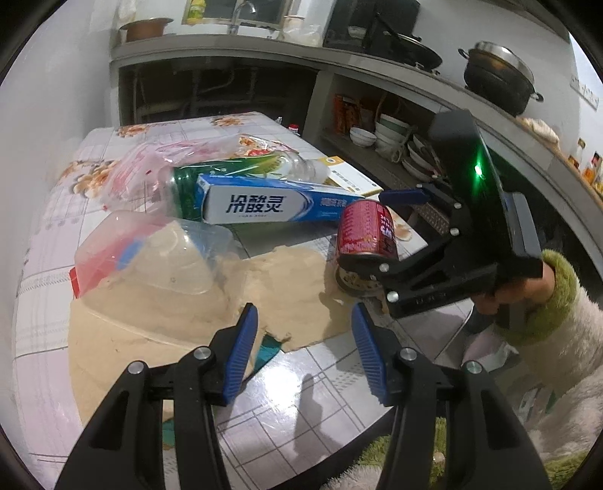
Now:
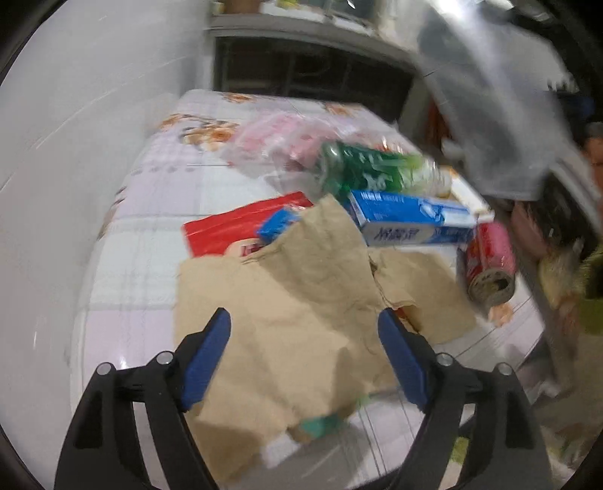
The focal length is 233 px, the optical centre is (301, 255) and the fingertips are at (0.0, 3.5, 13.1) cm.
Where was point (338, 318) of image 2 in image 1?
[186, 331]
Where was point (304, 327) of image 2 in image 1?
[157, 342]
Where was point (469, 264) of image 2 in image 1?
[337, 254]
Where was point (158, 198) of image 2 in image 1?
[49, 255]
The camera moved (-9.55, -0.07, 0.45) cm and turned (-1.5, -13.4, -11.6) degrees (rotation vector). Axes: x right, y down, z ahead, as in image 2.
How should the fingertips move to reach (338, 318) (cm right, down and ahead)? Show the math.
Match in image 1: (186, 331)
Lens distortion: too large to triangulate
Estimated depth ≈ 15.9 cm
Right of the camera ≈ 2.6 cm
Down from the camera ≈ 4.5 cm
Offset = (right, down, depth) − fingertips = (2.6, 4.5, 15.9) − (0.0, 3.5, 13.1) = (2.6, 1.0, 2.8) cm
Is that point where the fingertips would close? no
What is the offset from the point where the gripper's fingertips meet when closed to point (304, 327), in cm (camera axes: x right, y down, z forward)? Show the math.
Match in image 1: (157, 342)
Lens distortion: too large to triangulate
Estimated depth ≈ 14.8 cm
Right of the camera = (x − centre x) × depth / focal length = (304 − 301) × 14.8 / 233 = 0.2 cm
Down from the camera = (y − centre y) × depth / focal length = (327 − 255) × 14.8 / 233 = 4.6 cm
Offset = (right, down, depth) − fingertips = (0.2, 4.6, 14.8) − (0.0, 3.5, 13.1) = (0.2, 1.1, 1.7) cm
Is that point where the fingertips would close? maybe
